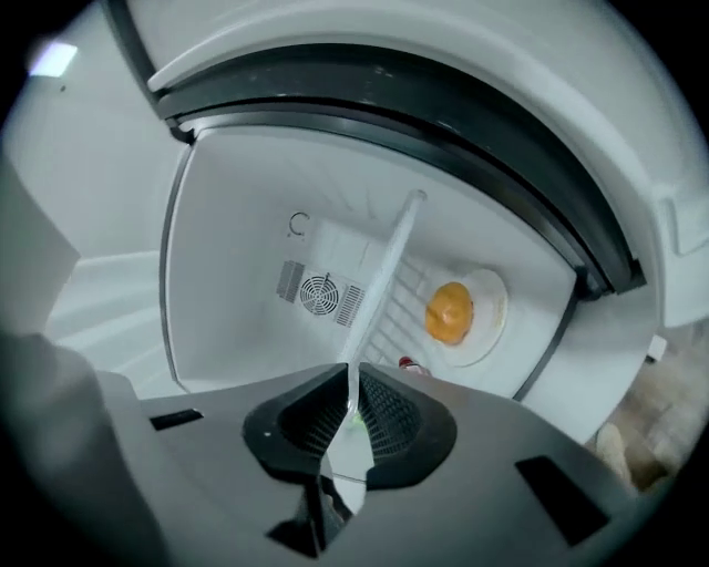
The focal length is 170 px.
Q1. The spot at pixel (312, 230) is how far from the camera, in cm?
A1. 32.3

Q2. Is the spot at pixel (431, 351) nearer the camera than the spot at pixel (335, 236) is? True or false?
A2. True.

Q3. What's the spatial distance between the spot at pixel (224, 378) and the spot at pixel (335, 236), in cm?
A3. 34.5

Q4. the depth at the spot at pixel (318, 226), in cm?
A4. 32.1

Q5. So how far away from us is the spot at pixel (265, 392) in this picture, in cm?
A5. 6.3

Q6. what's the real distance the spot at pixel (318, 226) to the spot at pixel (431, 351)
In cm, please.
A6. 31.9

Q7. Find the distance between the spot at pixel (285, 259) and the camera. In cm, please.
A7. 33.9

